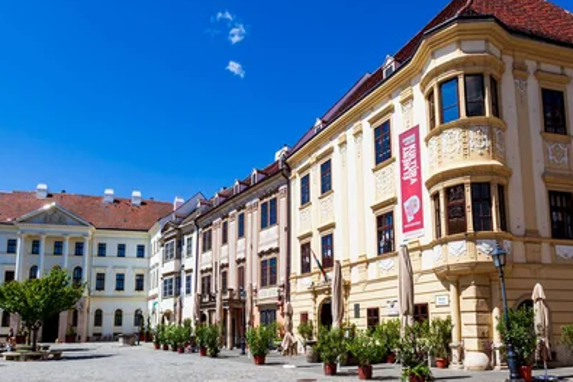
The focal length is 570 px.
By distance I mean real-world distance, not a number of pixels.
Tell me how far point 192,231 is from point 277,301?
62.9ft

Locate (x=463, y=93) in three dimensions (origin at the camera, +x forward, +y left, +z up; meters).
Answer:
(20.64, -6.36, 3.49)

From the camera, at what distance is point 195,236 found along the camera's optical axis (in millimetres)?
50003

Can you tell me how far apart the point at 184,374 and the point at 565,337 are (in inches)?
480

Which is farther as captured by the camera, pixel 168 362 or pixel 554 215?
pixel 168 362

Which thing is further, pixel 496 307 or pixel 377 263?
pixel 377 263

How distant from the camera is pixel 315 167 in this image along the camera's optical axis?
3171 cm

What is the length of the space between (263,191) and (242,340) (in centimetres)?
977

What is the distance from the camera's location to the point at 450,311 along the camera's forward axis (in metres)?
20.2

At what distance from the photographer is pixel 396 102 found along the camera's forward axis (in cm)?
2469

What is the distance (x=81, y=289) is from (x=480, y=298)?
2822 centimetres

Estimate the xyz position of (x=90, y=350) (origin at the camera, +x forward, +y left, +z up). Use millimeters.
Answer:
(41243, 14251, -11617)

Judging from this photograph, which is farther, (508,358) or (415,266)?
(415,266)

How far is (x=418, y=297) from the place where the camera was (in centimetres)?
2191

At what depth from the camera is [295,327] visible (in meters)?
31.7

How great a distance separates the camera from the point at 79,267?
65355 millimetres

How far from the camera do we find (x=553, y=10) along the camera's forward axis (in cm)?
2618

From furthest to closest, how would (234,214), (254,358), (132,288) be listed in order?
1. (132,288)
2. (234,214)
3. (254,358)

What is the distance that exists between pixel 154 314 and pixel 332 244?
125ft

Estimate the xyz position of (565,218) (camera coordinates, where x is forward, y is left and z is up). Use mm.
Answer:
(21363, -10378, -1034)

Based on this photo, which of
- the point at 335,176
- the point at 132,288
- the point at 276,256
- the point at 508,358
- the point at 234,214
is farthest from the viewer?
the point at 132,288

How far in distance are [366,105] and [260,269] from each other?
14.6 metres

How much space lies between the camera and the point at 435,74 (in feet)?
70.7
